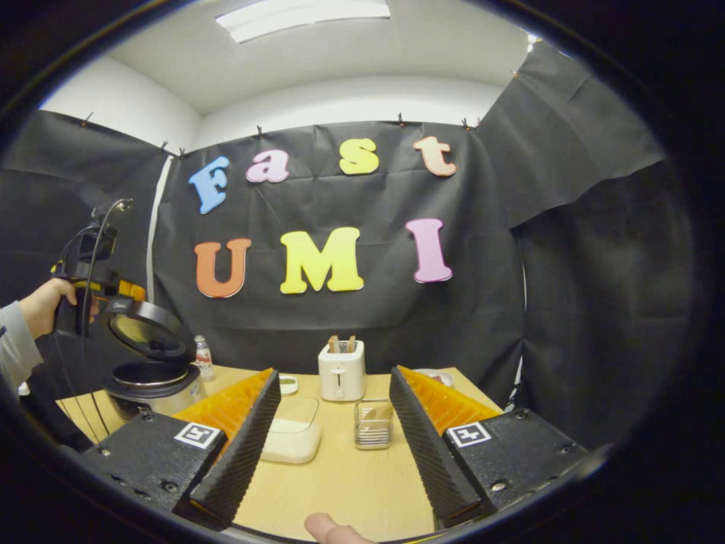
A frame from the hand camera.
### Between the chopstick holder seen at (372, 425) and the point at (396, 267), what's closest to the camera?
the chopstick holder seen at (372, 425)

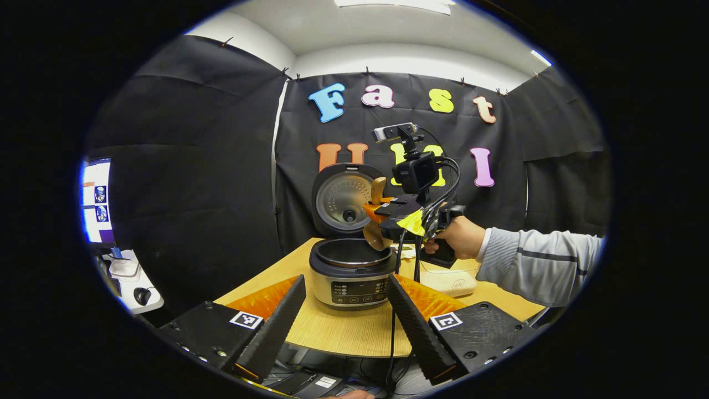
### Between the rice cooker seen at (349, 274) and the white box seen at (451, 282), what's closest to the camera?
the rice cooker

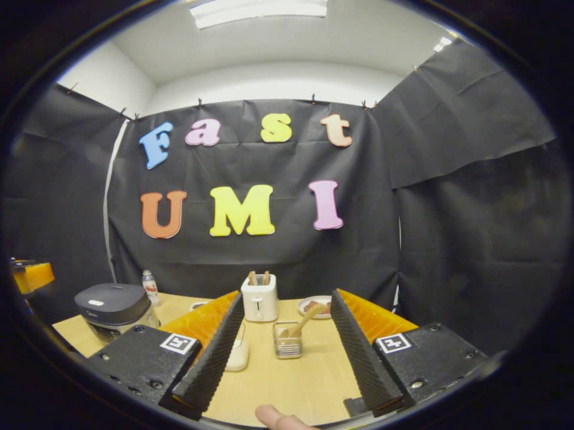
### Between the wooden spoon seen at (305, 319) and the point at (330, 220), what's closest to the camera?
the wooden spoon seen at (305, 319)

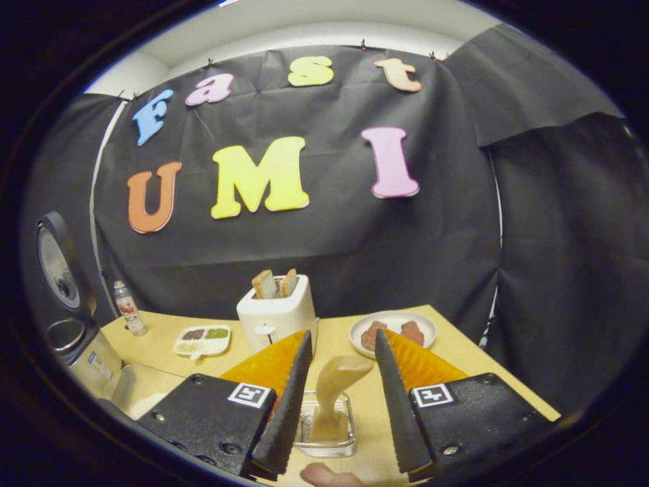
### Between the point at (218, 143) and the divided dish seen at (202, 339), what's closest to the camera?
the divided dish seen at (202, 339)

